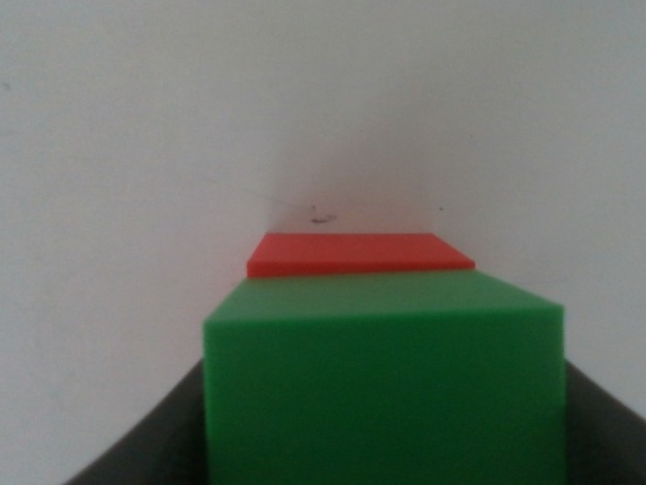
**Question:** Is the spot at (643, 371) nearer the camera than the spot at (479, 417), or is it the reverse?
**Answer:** The spot at (479, 417).

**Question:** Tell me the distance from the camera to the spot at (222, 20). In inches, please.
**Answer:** 6.7 inches.

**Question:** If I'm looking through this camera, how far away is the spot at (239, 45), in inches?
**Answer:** 6.7 inches.

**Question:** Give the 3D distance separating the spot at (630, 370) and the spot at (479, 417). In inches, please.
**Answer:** 4.4 inches.

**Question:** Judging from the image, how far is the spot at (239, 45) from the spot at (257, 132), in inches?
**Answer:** 0.9 inches.

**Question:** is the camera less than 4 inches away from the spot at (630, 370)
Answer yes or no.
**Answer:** No.

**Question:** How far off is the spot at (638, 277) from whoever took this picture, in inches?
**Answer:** 7.0 inches.

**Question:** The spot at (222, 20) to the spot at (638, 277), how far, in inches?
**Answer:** 5.4 inches.

